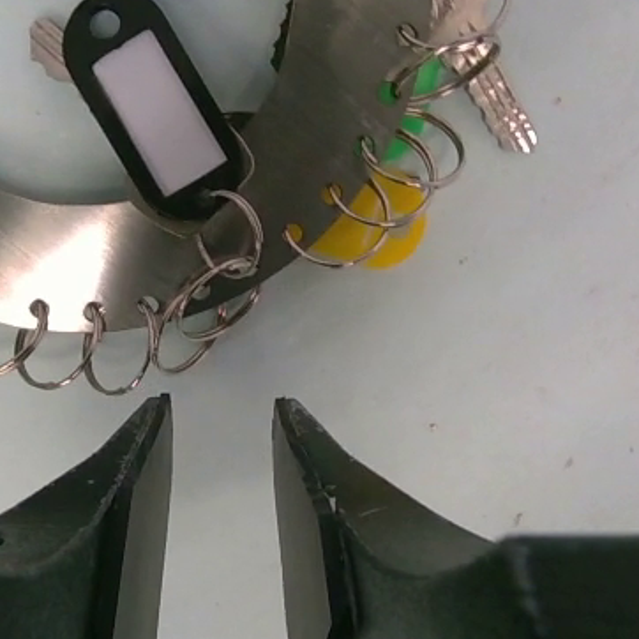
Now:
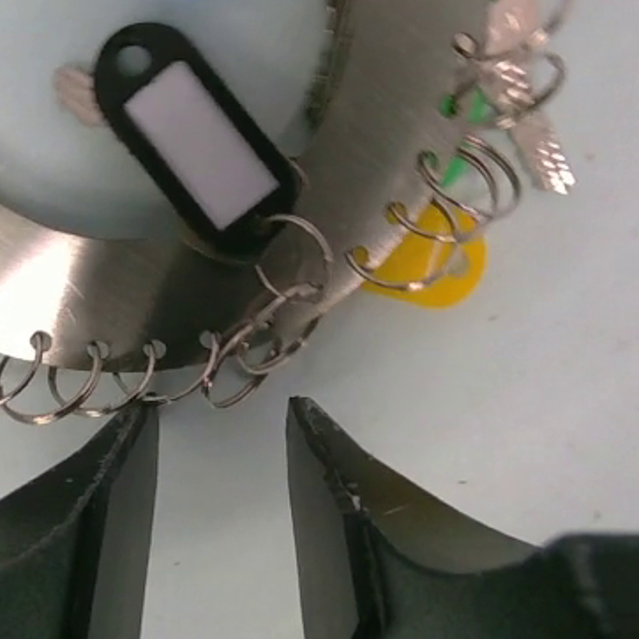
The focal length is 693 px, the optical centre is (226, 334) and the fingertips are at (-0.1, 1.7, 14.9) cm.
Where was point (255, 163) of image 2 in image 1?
[206, 137]
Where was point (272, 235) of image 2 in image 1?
[216, 208]
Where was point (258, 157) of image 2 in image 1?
[210, 132]
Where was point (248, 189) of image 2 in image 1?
[197, 162]
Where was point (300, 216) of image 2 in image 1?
[239, 193]
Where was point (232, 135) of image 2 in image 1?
[188, 107]
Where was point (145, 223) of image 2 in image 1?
[114, 186]
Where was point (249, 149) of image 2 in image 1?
[203, 122]
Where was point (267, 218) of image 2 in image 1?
[211, 192]
